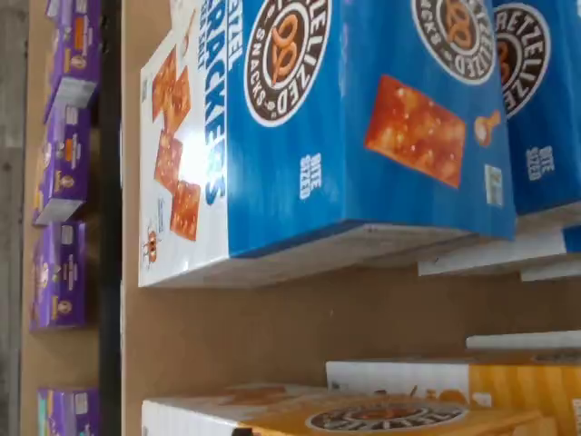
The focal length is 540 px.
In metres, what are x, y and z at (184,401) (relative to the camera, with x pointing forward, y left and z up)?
(0.286, 0.059, -0.090)

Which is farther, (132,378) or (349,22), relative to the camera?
(132,378)

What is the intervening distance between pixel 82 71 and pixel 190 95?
0.607 m

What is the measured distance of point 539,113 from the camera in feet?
0.770

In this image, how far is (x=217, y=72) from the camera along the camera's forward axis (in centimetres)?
24.1

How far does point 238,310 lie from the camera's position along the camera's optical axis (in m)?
0.357

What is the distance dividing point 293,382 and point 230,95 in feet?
0.699

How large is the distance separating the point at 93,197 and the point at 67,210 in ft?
0.502

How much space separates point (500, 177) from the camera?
0.594 ft

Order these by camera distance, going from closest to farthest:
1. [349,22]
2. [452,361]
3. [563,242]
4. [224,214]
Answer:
[349,22], [224,214], [452,361], [563,242]

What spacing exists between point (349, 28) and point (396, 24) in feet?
0.051

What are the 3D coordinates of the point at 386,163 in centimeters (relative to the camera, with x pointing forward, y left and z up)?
(15.7, -2.5, 1.8)

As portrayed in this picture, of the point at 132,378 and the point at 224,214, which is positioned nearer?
the point at 224,214

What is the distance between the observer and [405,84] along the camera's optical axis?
0.165 metres

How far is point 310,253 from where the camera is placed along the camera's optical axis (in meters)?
0.213

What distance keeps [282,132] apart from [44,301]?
0.656m

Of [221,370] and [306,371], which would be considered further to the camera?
[306,371]

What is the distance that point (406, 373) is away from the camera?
1.012 feet

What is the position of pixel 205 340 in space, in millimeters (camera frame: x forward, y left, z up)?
(342, 58, -70)

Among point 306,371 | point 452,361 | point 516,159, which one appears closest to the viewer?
point 516,159

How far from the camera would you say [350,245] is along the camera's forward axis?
0.196m

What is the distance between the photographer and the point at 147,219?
1.036ft

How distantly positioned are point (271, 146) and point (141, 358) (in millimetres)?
184
